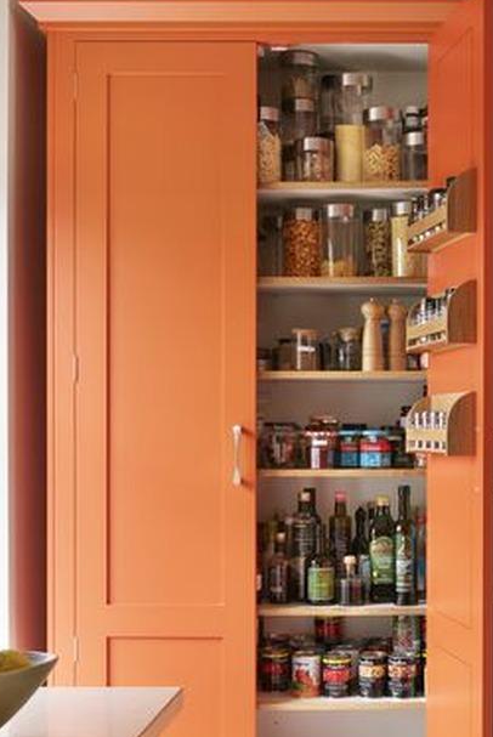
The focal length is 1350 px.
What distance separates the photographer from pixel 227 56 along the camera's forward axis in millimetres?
3573

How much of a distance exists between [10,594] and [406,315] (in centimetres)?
131

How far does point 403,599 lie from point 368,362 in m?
0.65

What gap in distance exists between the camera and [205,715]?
3.48m

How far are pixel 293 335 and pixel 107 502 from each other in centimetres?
70

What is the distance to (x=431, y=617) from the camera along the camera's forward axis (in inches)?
136

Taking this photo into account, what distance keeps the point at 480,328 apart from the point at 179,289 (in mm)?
861

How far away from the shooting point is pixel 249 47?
3.57 meters

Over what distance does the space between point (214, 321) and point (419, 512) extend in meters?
0.82

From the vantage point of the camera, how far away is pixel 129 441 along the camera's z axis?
11.6 ft

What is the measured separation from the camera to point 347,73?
12.3 feet

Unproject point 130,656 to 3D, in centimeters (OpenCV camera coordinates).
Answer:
(-30, 75, 349)

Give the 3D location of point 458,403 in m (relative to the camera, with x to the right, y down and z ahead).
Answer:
(0.49, 0.08, 3.09)

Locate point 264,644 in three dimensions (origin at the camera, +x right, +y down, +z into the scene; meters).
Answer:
(0.05, 0.77, 3.70)

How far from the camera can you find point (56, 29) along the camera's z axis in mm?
3566

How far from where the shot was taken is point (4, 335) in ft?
11.3

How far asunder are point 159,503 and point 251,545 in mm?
266

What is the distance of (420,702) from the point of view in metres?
3.54
